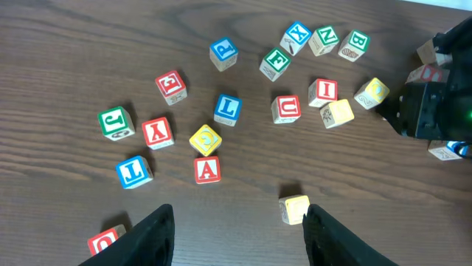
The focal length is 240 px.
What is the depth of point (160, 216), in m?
0.081
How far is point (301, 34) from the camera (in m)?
0.348
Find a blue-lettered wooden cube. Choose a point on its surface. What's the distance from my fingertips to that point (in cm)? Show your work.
Where the fingertips would meet: pixel (235, 218), depth: about 9.5 cm
Blue-lettered wooden cube: pixel (223, 50), depth: about 32.8 cm
Ahead = object depth - fingertip depth = 32.8 - 9.5 = 23.3 cm
Right of the fingertips: about -1.8 cm
Down from the fingertips: about -14.7 cm
Total distance = sqrt(ahead^2 + right^2 + down^2) = sqrt(23.3^2 + (-1.8)^2 + (-14.7)^2) = 27.6 cm
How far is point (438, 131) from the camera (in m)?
0.272
